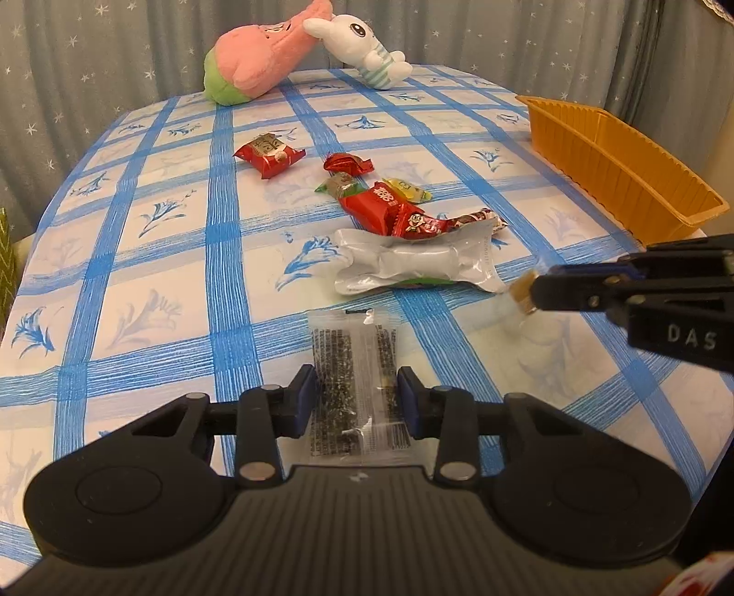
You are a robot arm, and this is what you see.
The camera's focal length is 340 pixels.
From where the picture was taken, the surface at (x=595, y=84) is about 82 cm away.
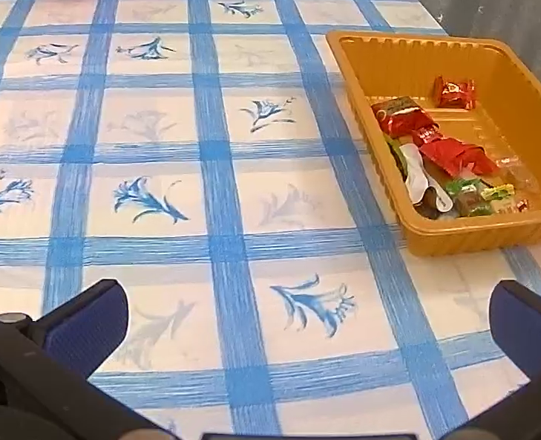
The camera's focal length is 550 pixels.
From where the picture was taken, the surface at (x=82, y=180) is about 44 cm away.
